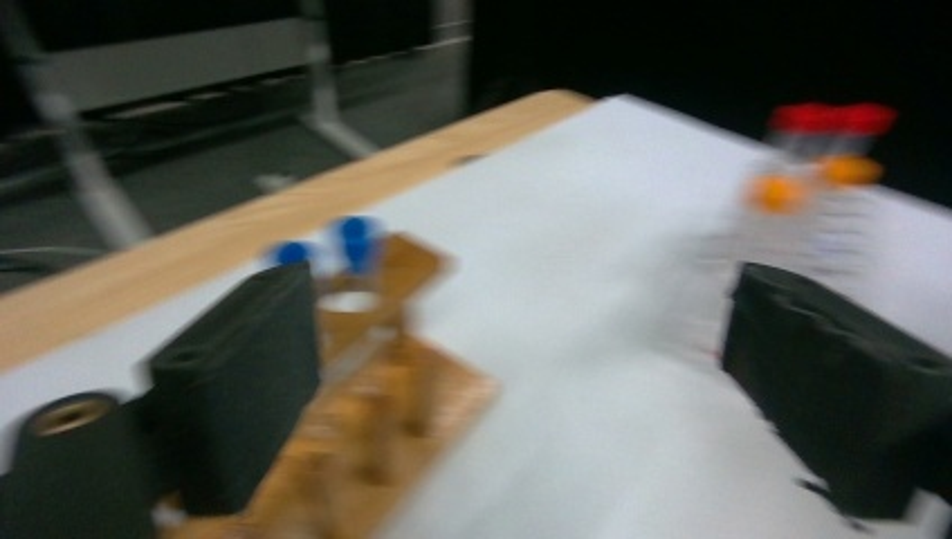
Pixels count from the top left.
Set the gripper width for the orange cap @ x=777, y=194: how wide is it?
about 24 mm

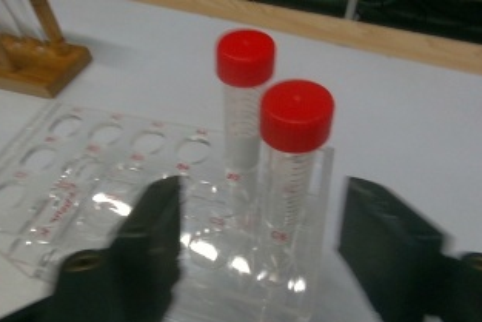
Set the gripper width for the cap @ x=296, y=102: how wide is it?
about 19 mm

